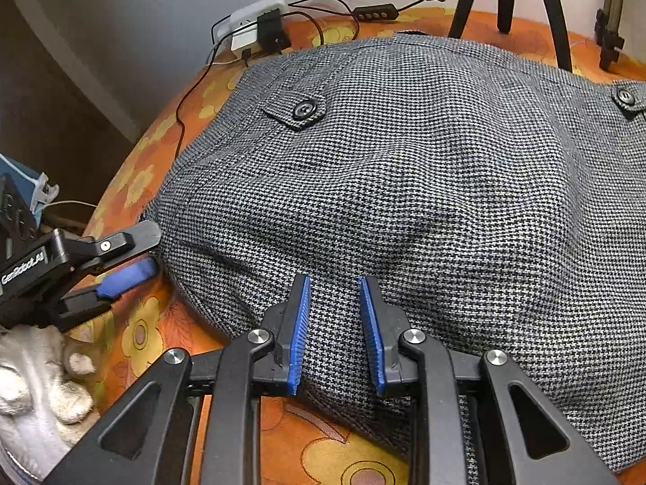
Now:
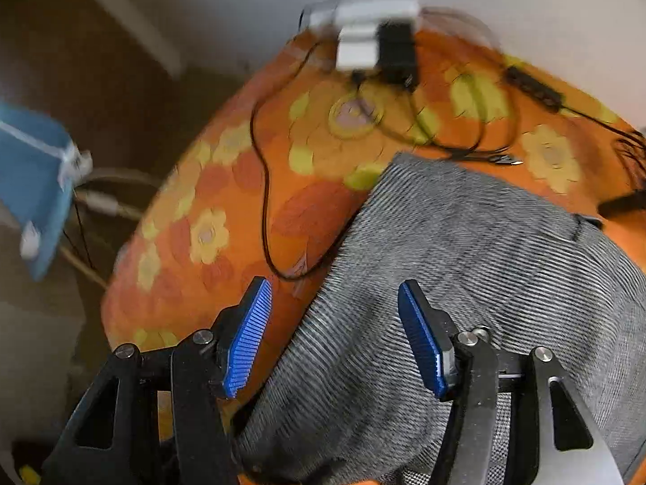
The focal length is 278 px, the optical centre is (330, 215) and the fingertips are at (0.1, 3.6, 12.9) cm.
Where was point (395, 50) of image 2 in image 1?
[268, 24]
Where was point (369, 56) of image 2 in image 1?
[253, 36]
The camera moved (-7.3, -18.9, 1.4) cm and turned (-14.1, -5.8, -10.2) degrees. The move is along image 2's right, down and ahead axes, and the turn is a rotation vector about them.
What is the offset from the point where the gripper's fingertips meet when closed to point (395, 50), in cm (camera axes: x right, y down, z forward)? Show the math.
In image 1: (268, 24)
Lens distortion: too large to triangulate
Estimated depth ~ 24.5 cm
Right of the camera ~ 6.7 cm
Down from the camera ~ -17.1 cm
Offset = (right, down, depth) - fingertips = (6.7, -17.1, 24.5) - (0.1, 3.6, 12.9) = (6.6, -20.7, 11.6) cm
If I closed now, would that point be between the fingertips? no
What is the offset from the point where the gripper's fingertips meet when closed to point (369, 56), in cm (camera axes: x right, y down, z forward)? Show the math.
In image 1: (253, 36)
Lens distortion: too large to triangulate
Estimated depth ~ 25.6 cm
Right of the camera ~ 4.1 cm
Down from the camera ~ -16.7 cm
Offset = (right, down, depth) - fingertips = (4.1, -16.7, 25.6) - (0.1, 3.6, 12.9) = (4.0, -20.3, 12.7) cm
If I closed now, would that point be between the fingertips? no
